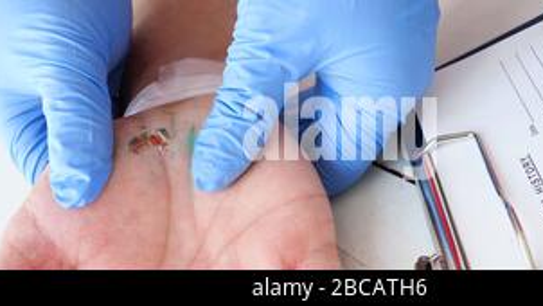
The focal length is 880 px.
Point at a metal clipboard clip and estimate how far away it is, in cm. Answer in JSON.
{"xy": [470, 206], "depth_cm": 32.2}
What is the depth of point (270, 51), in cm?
32.5
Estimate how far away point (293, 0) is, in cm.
31.5
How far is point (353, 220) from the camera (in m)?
0.348
